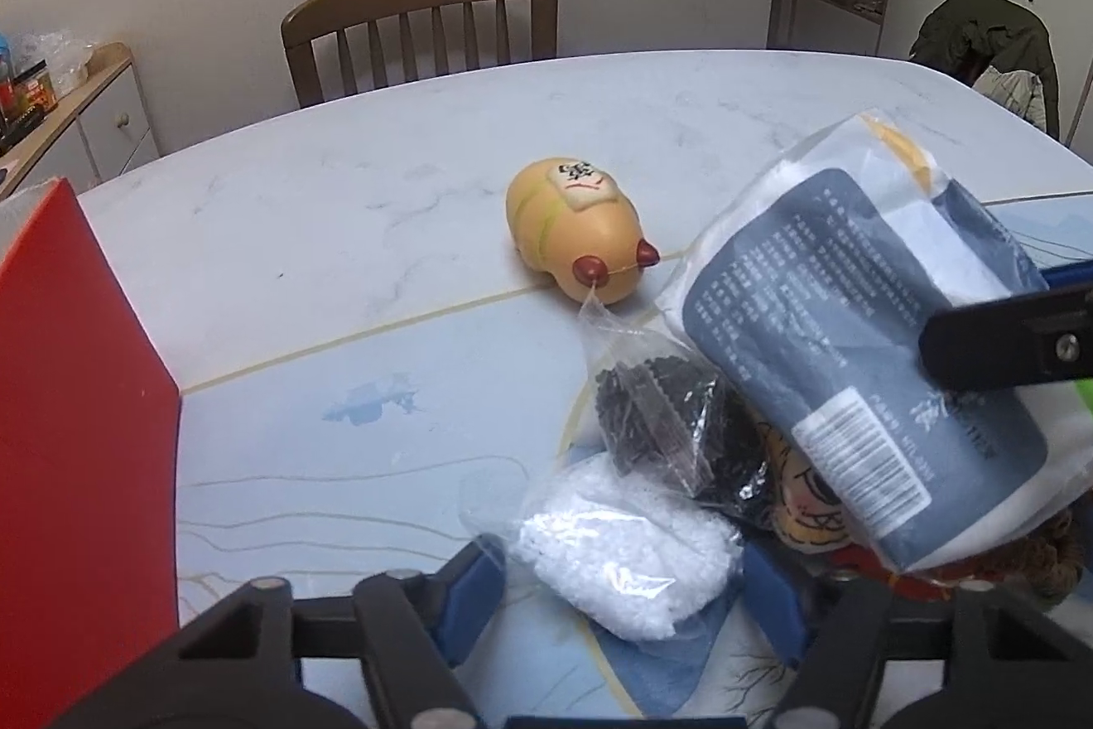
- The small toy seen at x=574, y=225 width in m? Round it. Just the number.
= 0.05
